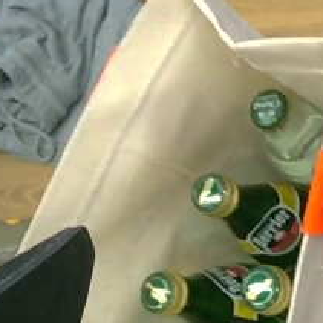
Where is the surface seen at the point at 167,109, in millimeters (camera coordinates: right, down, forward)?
(5, -33, 386)

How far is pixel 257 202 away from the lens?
15.90 inches

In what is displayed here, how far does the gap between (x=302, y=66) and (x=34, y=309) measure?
0.220 meters

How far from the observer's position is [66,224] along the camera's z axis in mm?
377

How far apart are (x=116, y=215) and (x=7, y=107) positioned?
423mm

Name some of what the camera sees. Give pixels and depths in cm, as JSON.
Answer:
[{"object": "bag", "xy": [127, 126], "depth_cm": 37.6}]

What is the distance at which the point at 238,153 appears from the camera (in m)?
0.457

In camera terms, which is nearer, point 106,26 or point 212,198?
point 212,198

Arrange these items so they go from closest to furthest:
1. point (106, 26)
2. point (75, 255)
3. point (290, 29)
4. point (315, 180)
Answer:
1. point (75, 255)
2. point (315, 180)
3. point (290, 29)
4. point (106, 26)

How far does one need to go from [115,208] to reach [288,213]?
11.9 centimetres

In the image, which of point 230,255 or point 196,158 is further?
point 230,255

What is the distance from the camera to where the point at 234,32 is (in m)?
0.325

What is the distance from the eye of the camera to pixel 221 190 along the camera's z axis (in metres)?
0.375

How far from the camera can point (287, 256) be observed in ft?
1.424

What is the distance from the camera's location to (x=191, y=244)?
1.537 ft

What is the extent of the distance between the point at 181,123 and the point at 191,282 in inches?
4.21

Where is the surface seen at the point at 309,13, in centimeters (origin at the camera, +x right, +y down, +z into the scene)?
(15.1, -15.2, 59.7)

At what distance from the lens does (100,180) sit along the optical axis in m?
0.380
